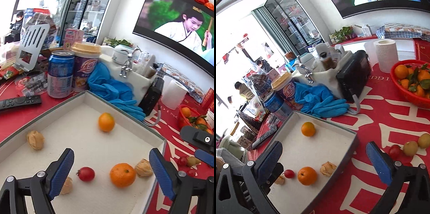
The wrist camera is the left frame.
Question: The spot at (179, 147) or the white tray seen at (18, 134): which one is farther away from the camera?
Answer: the spot at (179, 147)

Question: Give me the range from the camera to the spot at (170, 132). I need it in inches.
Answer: ~11.7in

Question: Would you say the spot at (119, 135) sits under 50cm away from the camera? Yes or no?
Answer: yes

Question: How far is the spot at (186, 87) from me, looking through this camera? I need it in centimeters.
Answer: ~129.5cm

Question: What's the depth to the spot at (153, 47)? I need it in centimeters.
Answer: ~159.3cm

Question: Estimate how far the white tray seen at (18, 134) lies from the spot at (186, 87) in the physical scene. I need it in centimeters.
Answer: ~168.5cm

